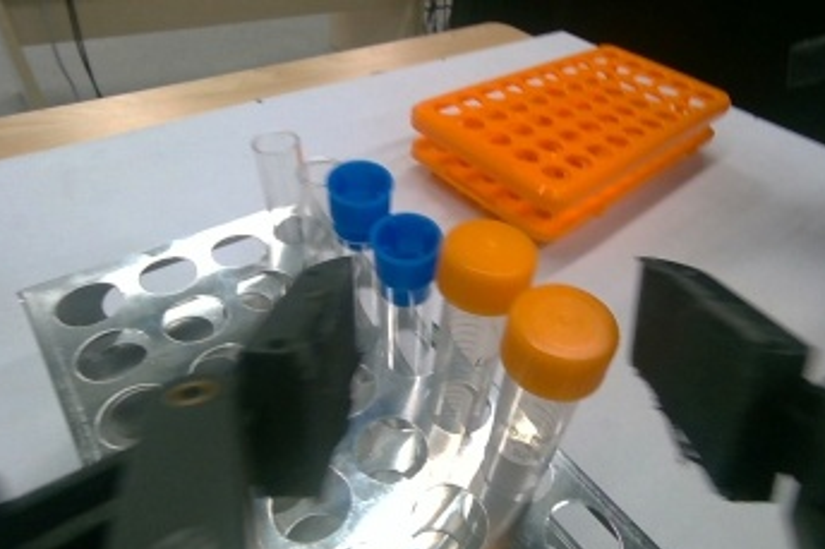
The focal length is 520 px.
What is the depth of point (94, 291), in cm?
16.2
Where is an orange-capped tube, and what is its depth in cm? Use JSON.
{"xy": [562, 334], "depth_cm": 9.3}
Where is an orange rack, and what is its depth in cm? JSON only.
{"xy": [550, 137], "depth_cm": 32.5}
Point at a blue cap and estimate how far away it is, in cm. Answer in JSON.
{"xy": [360, 183], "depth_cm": 13.2}
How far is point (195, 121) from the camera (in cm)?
38.3
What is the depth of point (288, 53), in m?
2.076
